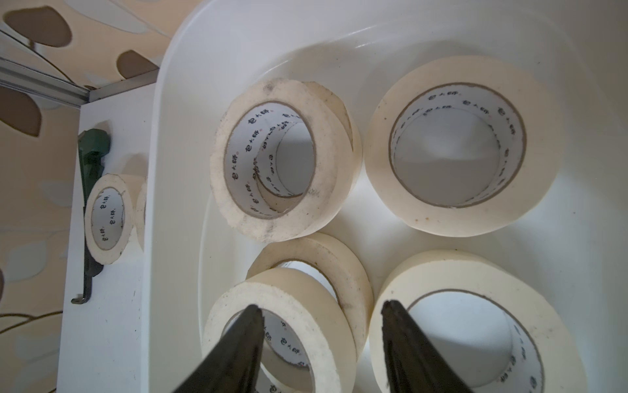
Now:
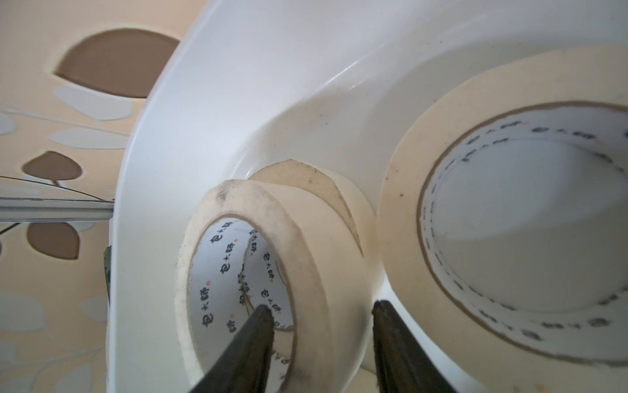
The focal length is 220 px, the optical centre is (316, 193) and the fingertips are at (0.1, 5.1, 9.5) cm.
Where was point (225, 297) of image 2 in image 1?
[245, 168]
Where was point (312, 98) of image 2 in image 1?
[334, 43]
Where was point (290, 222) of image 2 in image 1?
[322, 109]
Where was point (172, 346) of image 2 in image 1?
[200, 192]
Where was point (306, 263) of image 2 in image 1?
[329, 133]
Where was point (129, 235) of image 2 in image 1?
[171, 104]
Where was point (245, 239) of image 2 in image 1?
[265, 133]
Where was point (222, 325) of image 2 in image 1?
[243, 184]
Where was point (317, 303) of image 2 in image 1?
[332, 154]
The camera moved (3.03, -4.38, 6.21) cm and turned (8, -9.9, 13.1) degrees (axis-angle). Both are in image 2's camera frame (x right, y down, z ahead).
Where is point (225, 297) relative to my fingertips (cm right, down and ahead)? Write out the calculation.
In image 1: (245, 168)
Lens distortion: small, but non-square pixels can throw off triangulation
Estimated depth ~ 12.8 cm
Right of the camera ~ -5.3 cm
Down from the camera ~ 5.7 cm
Offset = (right, down, depth) - fingertips = (-5.3, 5.7, 12.8) - (0.1, 5.1, 9.5) = (-5.4, 0.6, 3.3) cm
Between the fingers? no
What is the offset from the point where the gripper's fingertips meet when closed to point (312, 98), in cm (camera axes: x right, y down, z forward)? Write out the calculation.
In image 1: (334, 43)
Lens distortion: small, but non-square pixels can throw off triangulation
Estimated depth ~ 16.0 cm
Right of the camera ~ -0.3 cm
Down from the camera ~ -6.4 cm
Offset = (right, down, depth) - fingertips = (-0.3, -6.4, 16.0) - (0.1, 5.1, 9.5) = (-0.4, -11.5, 6.5) cm
Between the fingers? no
